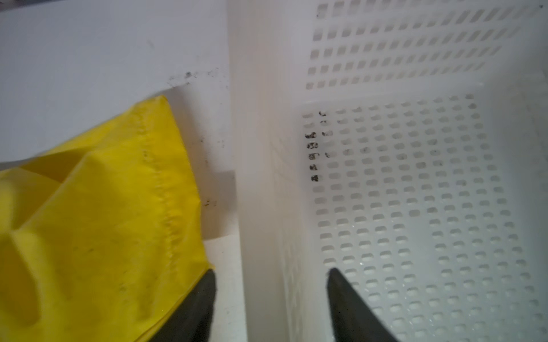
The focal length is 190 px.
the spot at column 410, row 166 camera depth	0.178 m
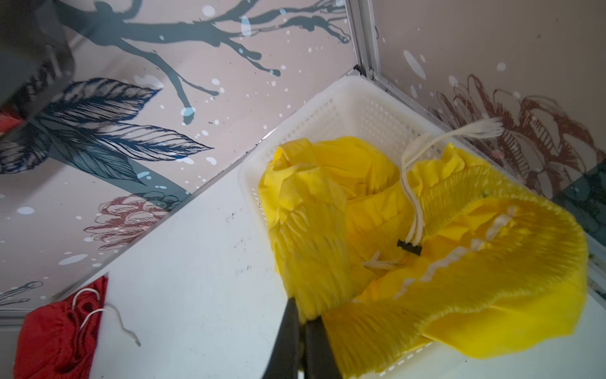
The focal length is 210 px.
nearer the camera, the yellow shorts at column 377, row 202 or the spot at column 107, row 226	The yellow shorts at column 377, row 202
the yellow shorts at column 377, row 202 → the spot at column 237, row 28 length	0.387 m
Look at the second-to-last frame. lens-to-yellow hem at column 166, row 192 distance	0.140 m
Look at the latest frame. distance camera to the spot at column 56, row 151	0.414 m
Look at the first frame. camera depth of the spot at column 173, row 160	0.152 m
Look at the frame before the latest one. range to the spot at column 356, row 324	0.064 m
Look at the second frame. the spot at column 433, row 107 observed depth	0.422 m
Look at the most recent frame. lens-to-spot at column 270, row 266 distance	0.394 m
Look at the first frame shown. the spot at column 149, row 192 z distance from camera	0.138 m
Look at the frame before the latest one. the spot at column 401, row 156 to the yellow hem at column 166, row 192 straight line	0.204 m
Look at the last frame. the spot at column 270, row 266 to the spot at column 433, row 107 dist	0.429 m
